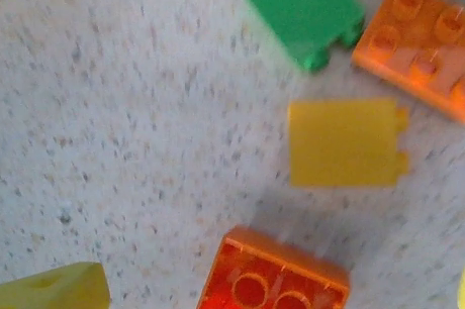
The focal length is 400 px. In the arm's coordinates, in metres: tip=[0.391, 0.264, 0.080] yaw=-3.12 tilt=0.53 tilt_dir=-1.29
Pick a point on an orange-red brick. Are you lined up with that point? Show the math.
Orange-red brick: pixel (273, 294)
Where the gripper would land: (306, 230)
Error right in the picture ≈ -0.010 m
Error up in the picture ≈ -0.020 m
Picture right, in the arm's axes = (cos(yaw), sin(yaw)) = (cos(-3.12), sin(-3.12)) = (-1.000, -0.022)
Picture up, in the arm's axes = (-sin(yaw), cos(yaw)) = (0.022, -1.000)
Move = error right × picture right + error up × picture up = -0.010 × (-1.000, -0.022) + (-0.020) × (0.022, -1.000) = (0.010, 0.020) m
Goal = tip + move = (0.391, 0.264) + (0.010, 0.020) = (0.401, 0.284) m
Distance to move = √(0.010² + 0.020²) = 0.022 m
Lined up (within 0.02 m)? 0.022 ≥ 0.02, so no
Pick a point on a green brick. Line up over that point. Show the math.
Green brick: pixel (300, 3)
Where the gripper would land: (306, 230)
Error right in the picture ≈ 0.001 m
Error up in the picture ≈ 0.085 m
Picture right, in the arm's axes = (cos(yaw), sin(yaw)) = (cos(-3.12), sin(-3.12)) = (-1.000, -0.022)
Picture up, in the arm's axes = (-sin(yaw), cos(yaw)) = (0.022, -1.000)
Move = error right × picture right + error up × picture up = 0.001 × (-1.000, -0.022) + 0.085 × (0.022, -1.000) = (0.001, -0.085) m
Goal = tip + move = (0.391, 0.264) + (0.001, -0.085) = (0.392, 0.179) m
Distance to move = √(0.001² + (-0.085)²) = 0.085 m
Lined up before the move (within 0.02 m)? 0.085 ≥ 0.02, so no
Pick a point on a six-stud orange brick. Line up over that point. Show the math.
Six-stud orange brick: pixel (439, 61)
Where the gripper would land: (306, 230)
Error right in the picture ≈ 0.047 m
Error up in the picture ≈ 0.061 m
Picture right, in the arm's axes = (cos(yaw), sin(yaw)) = (cos(-3.12), sin(-3.12)) = (-1.000, -0.022)
Picture up, in the arm's axes = (-sin(yaw), cos(yaw)) = (0.022, -1.000)
Move = error right × picture right + error up × picture up = 0.047 × (-1.000, -0.022) + 0.061 × (0.022, -1.000) = (-0.046, -0.062) m
Goal = tip + move = (0.391, 0.264) + (-0.046, -0.062) = (0.345, 0.202) m
Distance to move = √((-0.046)² + (-0.062)²) = 0.077 m
Lined up before the move (within 0.02 m)? 0.077 ≥ 0.02, so no
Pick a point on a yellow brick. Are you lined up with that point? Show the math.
Yellow brick: pixel (346, 143)
Where the gripper would land: (306, 230)
Error right in the picture ≈ 0.017 m
Error up in the picture ≈ 0.034 m
Picture right, in the arm's axes = (cos(yaw), sin(yaw)) = (cos(-3.12), sin(-3.12)) = (-1.000, -0.022)
Picture up, in the arm's axes = (-sin(yaw), cos(yaw)) = (0.022, -1.000)
Move = error right × picture right + error up × picture up = 0.017 × (-1.000, -0.022) + 0.034 × (0.022, -1.000) = (-0.016, -0.034) m
Goal = tip + move = (0.391, 0.264) + (-0.016, -0.034) = (0.375, 0.230) m
Distance to move = √((-0.016)² + (-0.034)²) = 0.038 m
Lined up (within 0.02 m)? 0.038 ≥ 0.02, so no
